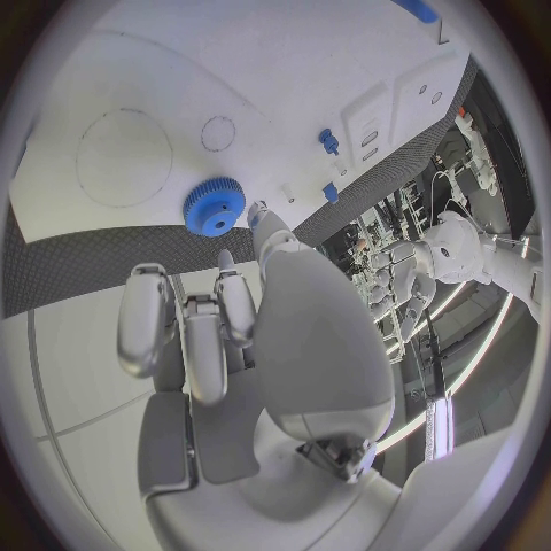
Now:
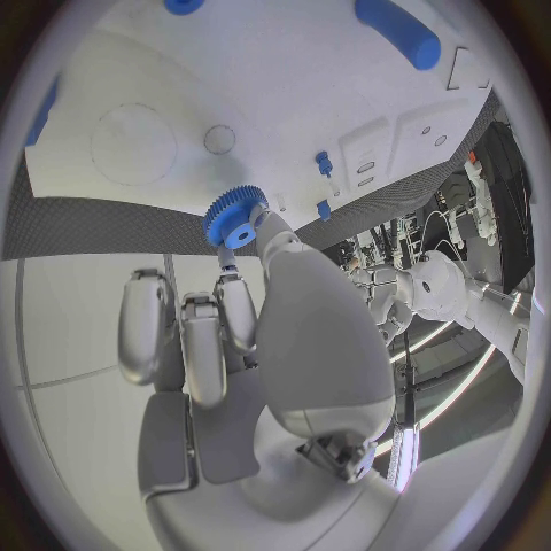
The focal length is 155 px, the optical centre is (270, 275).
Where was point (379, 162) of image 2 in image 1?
[381, 131]
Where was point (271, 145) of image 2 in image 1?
[273, 130]
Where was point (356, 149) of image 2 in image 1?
[359, 120]
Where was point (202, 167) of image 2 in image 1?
[202, 169]
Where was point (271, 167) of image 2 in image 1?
[275, 155]
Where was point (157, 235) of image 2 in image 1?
[163, 257]
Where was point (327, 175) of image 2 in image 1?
[335, 152]
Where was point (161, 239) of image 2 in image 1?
[167, 260]
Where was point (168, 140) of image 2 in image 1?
[161, 145]
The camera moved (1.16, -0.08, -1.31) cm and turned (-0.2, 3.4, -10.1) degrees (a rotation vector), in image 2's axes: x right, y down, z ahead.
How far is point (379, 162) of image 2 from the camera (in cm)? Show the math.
Same point in image 1: (381, 131)
Lens distortion: too large to triangulate
Depth ~ 15.3 cm
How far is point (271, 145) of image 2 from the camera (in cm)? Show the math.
Same point in image 1: (273, 130)
Lens distortion: too large to triangulate
Depth ~ 11.6 cm
